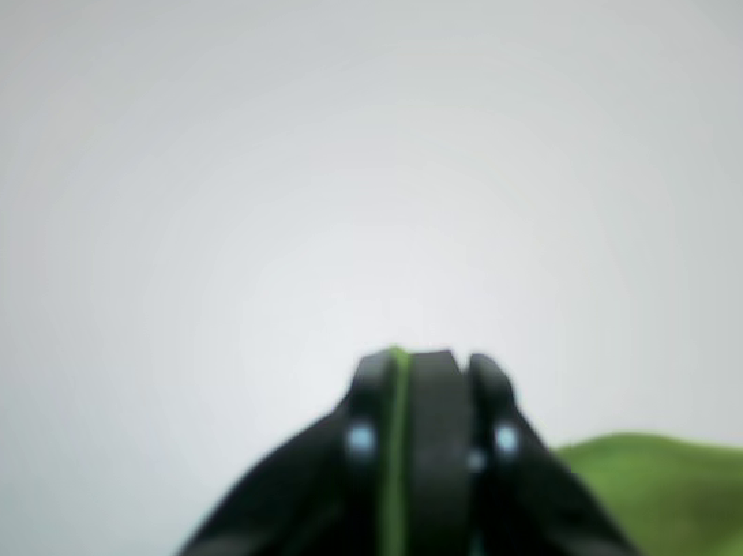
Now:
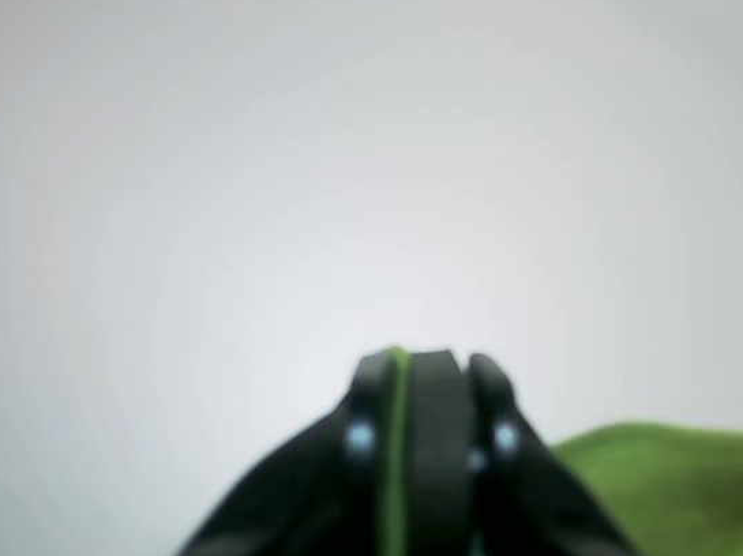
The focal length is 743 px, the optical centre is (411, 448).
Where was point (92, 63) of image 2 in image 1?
[71, 13]
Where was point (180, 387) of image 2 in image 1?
[163, 376]
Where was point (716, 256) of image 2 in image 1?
out of view
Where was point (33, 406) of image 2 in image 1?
[0, 394]
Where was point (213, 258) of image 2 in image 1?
[201, 233]
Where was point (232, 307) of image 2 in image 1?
[221, 288]
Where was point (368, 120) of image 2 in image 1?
[375, 84]
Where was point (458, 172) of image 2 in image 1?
[472, 143]
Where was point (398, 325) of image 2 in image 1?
[404, 311]
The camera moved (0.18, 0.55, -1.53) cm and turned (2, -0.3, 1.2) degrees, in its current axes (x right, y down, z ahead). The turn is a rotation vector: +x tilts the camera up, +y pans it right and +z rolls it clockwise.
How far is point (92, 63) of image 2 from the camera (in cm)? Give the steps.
In image 1: (71, 13)
Lens distortion: small
Without the rotation = (71, 13) rotated by (-2, 0.3, -1.2) degrees = (74, 55)
Shift in x = 74 - 92 = -18 px
Pixels from centre = 74 - 411 = -337 px
Depth = (focal length * move right - pixels from centre * move ahead) / shift = (743 * 0.18 - (-337) * (-1.53)) / (-18) = (133.74 - 515.61) / (-18) = -381.87 / (-18) = 21.2 cm
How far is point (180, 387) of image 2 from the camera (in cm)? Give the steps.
In image 1: (163, 376)
Lens distortion: small
Without the rotation = (163, 376) rotated by (-2, 0.3, -1.2) degrees = (167, 407)
Shift in y = 407 - 387 = 20 px
Pixels from centre = 407 - 448 = -41 px
Depth = (focal length * move down - pixels from centre * move ahead) / shift = (743 * 0.55 - (-41) * (-1.53)) / 20 = (408.65 - 62.73) / 20 = 345.92 / 20 = 17.3 cm
